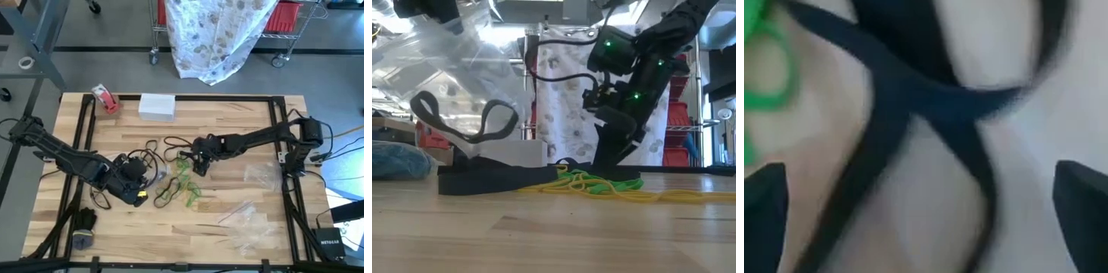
* **estimated depth of the surface at <1079, 203> (millimeters):** 99
* **the surface at <951, 192> depth value (millimeters):** 123
* **camera depth of the surface at <790, 12> (millimeters):** 120
* **the surface at <889, 157> camera distance (millimeters):** 121
* **the surface at <764, 6> camera depth (millimeters):** 118
